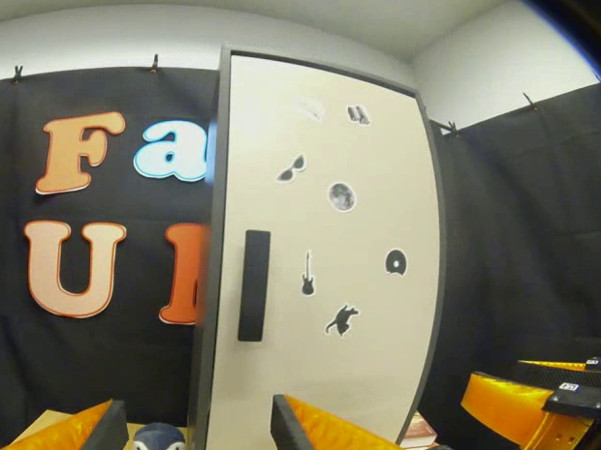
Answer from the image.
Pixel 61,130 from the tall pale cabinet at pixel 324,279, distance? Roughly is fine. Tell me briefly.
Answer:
97 cm
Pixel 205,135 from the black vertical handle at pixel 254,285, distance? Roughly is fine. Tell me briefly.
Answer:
75 cm
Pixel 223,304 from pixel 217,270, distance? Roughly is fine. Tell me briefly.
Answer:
5 cm
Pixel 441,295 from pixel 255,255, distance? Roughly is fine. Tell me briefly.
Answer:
33 cm
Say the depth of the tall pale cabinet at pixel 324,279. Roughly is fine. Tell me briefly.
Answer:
40 cm, roughly.
